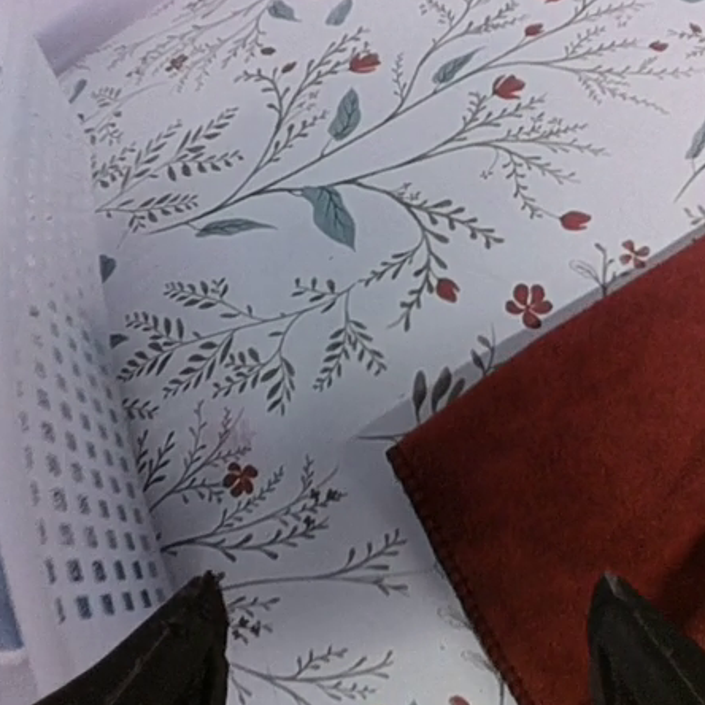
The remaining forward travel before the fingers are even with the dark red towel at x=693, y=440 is 6.7 cm.
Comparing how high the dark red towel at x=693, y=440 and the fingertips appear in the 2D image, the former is higher.
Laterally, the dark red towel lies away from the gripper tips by 9.5 cm to the right.
